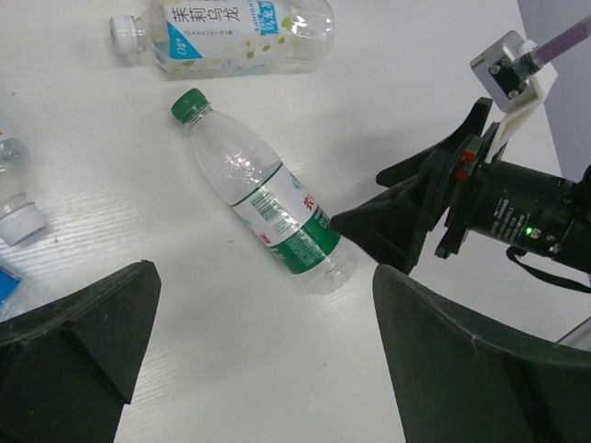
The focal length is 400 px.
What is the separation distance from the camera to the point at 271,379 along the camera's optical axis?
0.400m

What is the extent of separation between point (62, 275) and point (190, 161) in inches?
5.91

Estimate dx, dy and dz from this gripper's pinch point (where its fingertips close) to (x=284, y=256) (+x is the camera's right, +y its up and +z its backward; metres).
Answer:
(0.001, -0.014, -0.224)

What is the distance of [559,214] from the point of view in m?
0.266

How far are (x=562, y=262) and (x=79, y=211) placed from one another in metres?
0.369

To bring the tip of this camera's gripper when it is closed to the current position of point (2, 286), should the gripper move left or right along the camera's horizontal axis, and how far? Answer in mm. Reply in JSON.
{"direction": "left", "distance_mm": 186}

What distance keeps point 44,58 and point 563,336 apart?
0.783m

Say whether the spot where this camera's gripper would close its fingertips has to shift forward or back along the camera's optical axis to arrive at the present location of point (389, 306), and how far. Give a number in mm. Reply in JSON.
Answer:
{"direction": "back", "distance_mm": 21}

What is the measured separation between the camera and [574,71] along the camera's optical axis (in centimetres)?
65.6

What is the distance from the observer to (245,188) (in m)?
0.352

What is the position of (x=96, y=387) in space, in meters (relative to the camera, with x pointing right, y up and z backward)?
(-0.050, -0.042, -0.098)

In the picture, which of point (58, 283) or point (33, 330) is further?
point (58, 283)

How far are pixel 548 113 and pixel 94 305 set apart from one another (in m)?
0.795

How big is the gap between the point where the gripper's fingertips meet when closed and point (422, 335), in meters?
0.067

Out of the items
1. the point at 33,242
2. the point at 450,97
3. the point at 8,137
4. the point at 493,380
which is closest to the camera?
the point at 493,380

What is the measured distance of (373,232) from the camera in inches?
12.51

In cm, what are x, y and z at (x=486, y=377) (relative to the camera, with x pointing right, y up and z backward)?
(3.2, -2.7, -6.9)

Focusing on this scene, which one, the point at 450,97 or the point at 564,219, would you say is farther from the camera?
the point at 450,97

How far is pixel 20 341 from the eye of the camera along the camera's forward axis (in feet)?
0.236

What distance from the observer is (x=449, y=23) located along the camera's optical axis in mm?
585

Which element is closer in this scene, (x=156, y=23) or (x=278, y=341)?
(x=156, y=23)

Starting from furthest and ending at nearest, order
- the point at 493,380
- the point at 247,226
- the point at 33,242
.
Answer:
the point at 247,226 → the point at 33,242 → the point at 493,380

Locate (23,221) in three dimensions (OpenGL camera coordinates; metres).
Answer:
(-0.193, 0.000, -0.272)

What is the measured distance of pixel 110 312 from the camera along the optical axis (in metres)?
0.105

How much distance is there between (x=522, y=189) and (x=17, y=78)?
1.299 ft

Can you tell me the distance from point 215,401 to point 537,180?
324mm

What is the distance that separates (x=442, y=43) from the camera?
57.3cm
